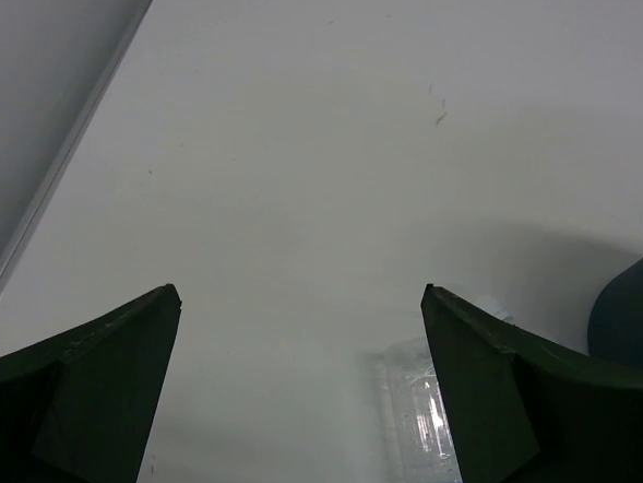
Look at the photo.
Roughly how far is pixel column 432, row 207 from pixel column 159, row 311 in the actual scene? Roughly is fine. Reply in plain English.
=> 0.29 m or so.
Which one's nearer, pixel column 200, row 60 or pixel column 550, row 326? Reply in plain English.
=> The closer one is pixel column 550, row 326.
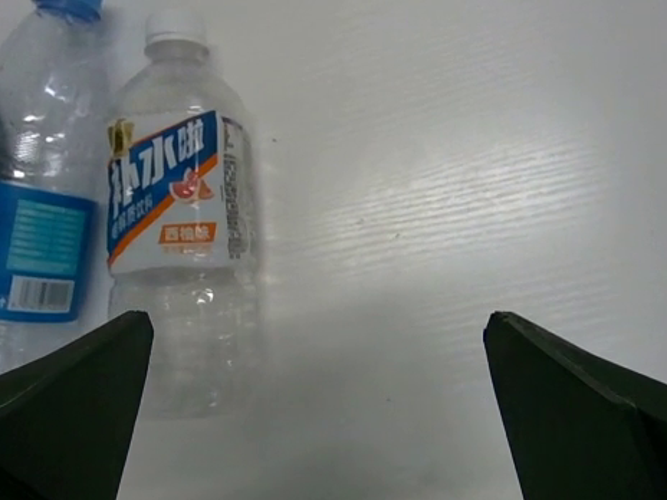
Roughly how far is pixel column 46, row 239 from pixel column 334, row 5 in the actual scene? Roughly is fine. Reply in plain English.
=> 0.20 m or so.
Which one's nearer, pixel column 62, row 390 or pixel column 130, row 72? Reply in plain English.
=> The closer one is pixel column 62, row 390.
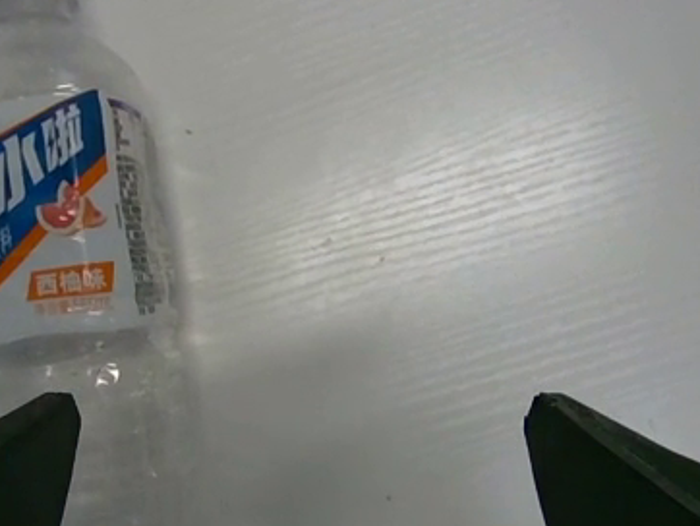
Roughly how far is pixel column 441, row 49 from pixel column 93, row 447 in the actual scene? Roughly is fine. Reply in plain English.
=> 0.19 m or so.
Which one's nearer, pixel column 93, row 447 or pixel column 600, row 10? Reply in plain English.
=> The closer one is pixel column 93, row 447.
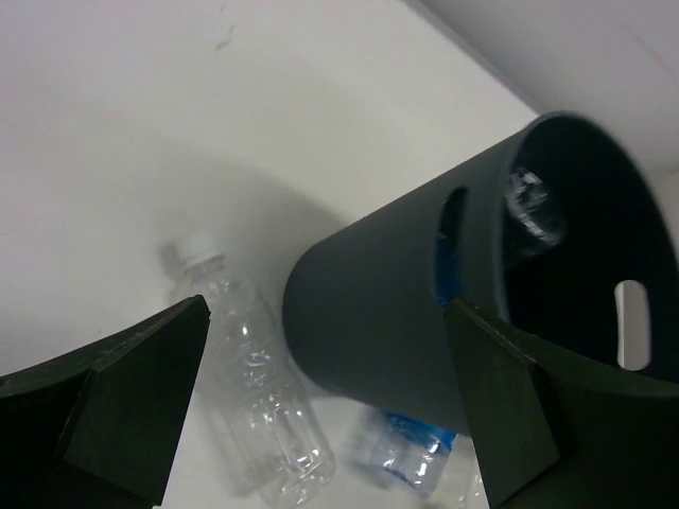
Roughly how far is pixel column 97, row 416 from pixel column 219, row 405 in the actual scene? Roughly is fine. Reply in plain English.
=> 0.26 m or so.
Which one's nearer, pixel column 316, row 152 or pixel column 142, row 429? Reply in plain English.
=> The closer one is pixel column 142, row 429.
